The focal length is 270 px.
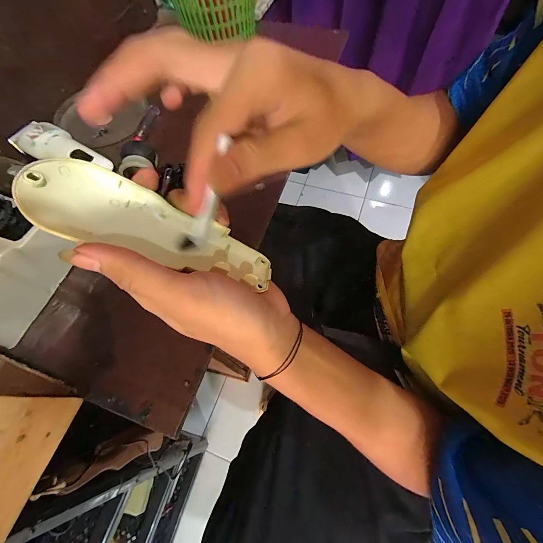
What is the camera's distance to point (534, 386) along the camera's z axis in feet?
0.54

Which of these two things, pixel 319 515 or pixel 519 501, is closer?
pixel 519 501

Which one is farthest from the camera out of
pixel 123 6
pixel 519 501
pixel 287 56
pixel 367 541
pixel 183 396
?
pixel 123 6

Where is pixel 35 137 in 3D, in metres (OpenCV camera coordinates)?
(-0.292, -0.165, 0.341)

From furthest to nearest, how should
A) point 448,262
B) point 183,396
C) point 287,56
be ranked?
point 448,262 → point 183,396 → point 287,56

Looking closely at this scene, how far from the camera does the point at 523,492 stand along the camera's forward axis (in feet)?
0.52

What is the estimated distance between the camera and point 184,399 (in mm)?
229

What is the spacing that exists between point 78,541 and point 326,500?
0.42 metres

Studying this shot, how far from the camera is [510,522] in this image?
0.516 feet

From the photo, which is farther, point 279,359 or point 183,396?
point 183,396

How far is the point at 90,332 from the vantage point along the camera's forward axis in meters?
0.26

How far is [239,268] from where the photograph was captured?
0.624 feet

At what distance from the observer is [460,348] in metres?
0.22

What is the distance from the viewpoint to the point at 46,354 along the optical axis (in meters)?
0.25

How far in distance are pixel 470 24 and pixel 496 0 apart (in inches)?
2.41

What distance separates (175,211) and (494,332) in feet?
0.79

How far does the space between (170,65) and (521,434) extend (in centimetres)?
28.2

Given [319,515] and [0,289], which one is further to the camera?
[319,515]

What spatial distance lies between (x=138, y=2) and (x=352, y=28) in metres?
0.66

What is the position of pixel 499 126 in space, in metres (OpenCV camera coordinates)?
(0.184, -0.117, 0.220)

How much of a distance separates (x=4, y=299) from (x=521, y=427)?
40.7 centimetres

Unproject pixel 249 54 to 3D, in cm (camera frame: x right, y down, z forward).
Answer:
(-1.0, -10.2, 13.0)

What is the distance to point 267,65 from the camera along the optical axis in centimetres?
13.2
